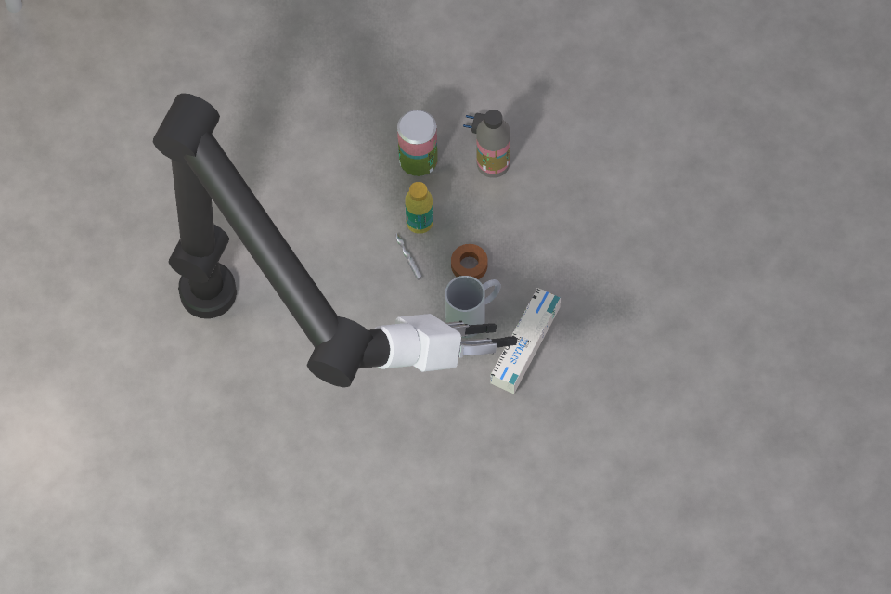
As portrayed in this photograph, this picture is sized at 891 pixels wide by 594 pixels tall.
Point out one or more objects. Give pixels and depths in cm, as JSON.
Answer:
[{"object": "bottle", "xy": [419, 208], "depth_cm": 437.0}]

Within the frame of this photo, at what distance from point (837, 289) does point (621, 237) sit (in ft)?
1.222

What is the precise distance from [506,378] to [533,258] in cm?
24.5

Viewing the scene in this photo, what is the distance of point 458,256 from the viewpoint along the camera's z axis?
4406 mm

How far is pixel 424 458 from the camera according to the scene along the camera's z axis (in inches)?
168.08

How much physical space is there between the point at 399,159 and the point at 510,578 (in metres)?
0.772

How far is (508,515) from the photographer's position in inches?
166.34

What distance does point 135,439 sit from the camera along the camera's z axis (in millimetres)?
4291

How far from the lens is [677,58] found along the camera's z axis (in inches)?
180.67

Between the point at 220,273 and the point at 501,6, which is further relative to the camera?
the point at 501,6

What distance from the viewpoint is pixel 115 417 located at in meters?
4.309

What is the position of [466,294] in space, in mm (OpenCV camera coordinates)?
(35, -4, 4356)

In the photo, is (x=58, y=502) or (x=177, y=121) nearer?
(x=177, y=121)

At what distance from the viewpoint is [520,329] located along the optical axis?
432.5 centimetres

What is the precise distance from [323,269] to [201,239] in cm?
32.0

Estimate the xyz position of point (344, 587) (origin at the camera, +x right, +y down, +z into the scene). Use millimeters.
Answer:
(-160, 463, 4176)

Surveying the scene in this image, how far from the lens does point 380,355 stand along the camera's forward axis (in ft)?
12.703
